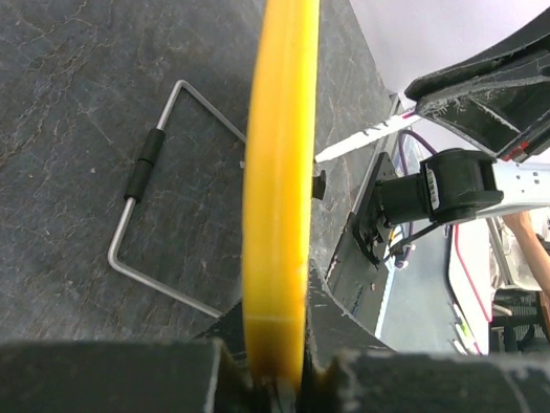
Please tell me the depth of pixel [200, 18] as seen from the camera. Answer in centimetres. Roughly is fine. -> 34 cm
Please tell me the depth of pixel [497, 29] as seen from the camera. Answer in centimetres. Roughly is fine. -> 66 cm
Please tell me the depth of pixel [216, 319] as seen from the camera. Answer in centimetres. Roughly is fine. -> 29 cm
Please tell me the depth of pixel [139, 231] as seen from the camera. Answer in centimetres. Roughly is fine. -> 25 cm
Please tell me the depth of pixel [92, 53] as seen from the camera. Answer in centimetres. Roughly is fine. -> 25 cm
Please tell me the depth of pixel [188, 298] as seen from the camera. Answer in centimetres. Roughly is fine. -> 27 cm
